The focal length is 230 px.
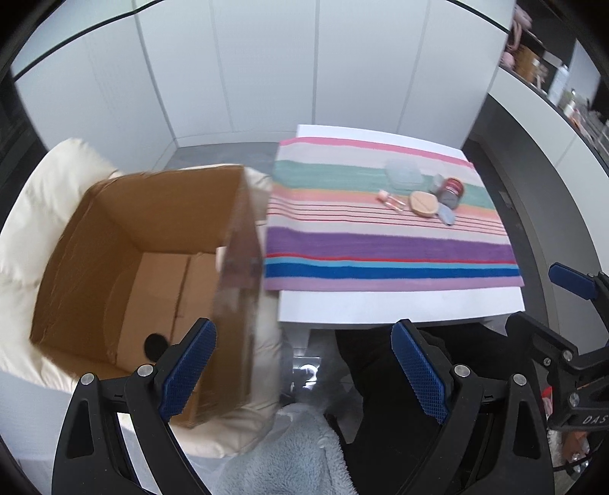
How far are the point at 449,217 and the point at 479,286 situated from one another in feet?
0.528

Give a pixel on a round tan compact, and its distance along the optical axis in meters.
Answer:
(423, 204), 0.438 meters

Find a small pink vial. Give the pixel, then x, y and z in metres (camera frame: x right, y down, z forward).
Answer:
[391,200], at (0.188, -0.122, 0.459)

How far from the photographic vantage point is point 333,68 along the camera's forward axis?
2.680 feet

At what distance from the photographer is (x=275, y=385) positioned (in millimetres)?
355

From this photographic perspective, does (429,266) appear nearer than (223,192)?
No

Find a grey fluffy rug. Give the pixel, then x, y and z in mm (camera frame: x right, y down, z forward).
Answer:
[289,449], at (-20, 284, 259)

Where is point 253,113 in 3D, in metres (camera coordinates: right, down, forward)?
(-0.269, -0.784, 1.077)

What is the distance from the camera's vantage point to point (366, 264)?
39.0cm

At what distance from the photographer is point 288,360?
2.432ft

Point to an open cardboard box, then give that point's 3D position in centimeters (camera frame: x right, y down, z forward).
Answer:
(137, 266), at (-36.0, 1.9, 41.5)

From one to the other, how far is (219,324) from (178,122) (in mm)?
1441

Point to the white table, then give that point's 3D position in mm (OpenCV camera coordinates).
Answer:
(380, 304), at (126, 76, 358)

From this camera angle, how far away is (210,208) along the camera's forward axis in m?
0.315

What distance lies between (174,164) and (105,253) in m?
1.122

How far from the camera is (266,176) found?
42.8 centimetres

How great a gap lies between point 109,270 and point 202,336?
403 mm

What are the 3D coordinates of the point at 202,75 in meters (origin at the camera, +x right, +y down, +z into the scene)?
(-0.514, -0.936, 0.843)

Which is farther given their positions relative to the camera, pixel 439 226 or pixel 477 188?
pixel 477 188

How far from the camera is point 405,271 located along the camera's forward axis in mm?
385

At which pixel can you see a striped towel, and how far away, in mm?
[380,236], 418 mm

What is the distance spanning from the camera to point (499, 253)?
40.6 cm

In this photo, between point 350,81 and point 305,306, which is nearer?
point 305,306
